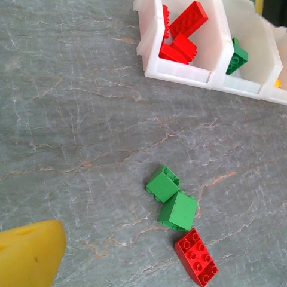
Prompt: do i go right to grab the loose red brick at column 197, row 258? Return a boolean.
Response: True

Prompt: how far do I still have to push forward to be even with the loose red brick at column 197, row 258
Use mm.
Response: 131 mm

